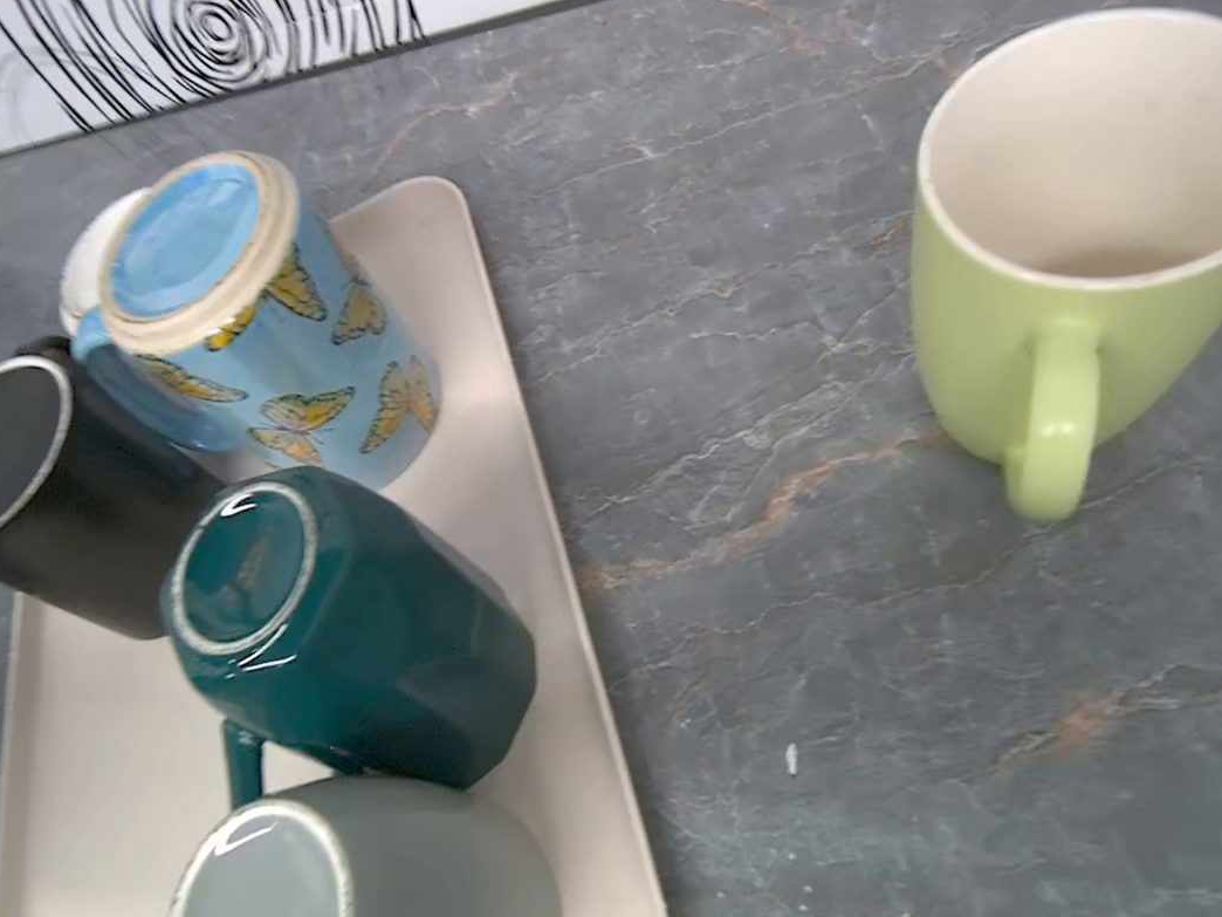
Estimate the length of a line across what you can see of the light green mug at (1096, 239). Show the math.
Actual size ~ 8.5 cm
Edges: (931, 112), (1215, 331)
Size in the image = sqrt((1215 - 931)**2 + (331 - 112)**2) = 359 px
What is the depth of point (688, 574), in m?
0.29
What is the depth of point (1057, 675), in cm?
24.0
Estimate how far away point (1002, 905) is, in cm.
22.3
